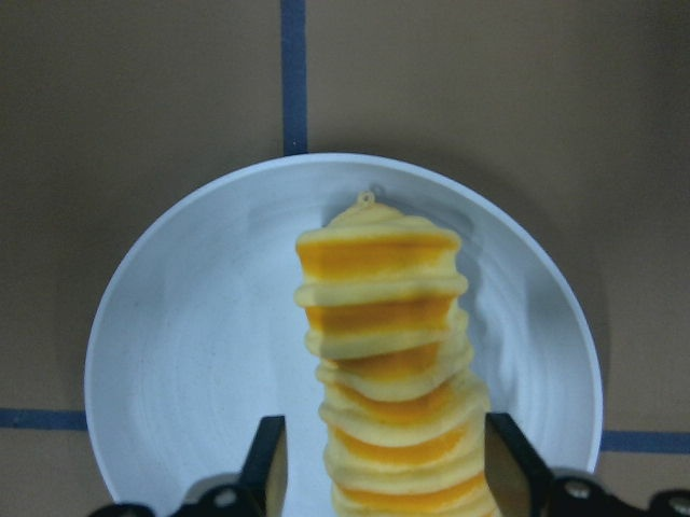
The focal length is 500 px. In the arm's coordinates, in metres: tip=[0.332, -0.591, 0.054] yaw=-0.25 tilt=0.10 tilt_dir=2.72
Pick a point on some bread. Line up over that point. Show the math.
Bread: pixel (382, 324)
Spot straight below the gripper: (385, 426)
Error right in the picture ≈ 0.000 m
Error up in the picture ≈ 0.034 m
Picture right, in the arm's axes = (cos(yaw), sin(yaw)) = (cos(-0.25), sin(-0.25)) = (0.969, -0.247)
Picture up, in the arm's axes = (-sin(yaw), cos(yaw)) = (0.247, 0.969)
Move = error right * picture right + error up * picture up = 0.000 * (0.969, -0.247) + 0.034 * (0.247, 0.969) = (0.008, 0.033) m
Target = tip + move = (0.332, -0.591) + (0.008, 0.033) = (0.340, -0.558) m
Length of the move = sqrt(0.008^2 + 0.033^2) = 0.034 m
Lined up before moving (within 0.02 m)? 0.034 >= 0.02, so no
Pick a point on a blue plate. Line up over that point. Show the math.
Blue plate: pixel (183, 354)
Spot straight below the gripper: (385, 426)
Error right in the picture ≈ -0.090 m
Error up in the picture ≈ 0.011 m
Picture right, in the arm's axes = (cos(yaw), sin(yaw)) = (cos(-0.25), sin(-0.25)) = (0.969, -0.247)
Picture up, in the arm's axes = (-sin(yaw), cos(yaw)) = (0.247, 0.969)
Move = error right * picture right + error up * picture up = -0.090 * (0.969, -0.247) + 0.011 * (0.247, 0.969) = (-0.084, 0.033) m
Target = tip + move = (0.332, -0.591) + (-0.084, 0.033) = (0.248, -0.558) m
Length of the move = sqrt((-0.084)^2 + 0.033^2) = 0.090 m
Lined up before moving (within 0.02 m)? 0.090 >= 0.02, so no
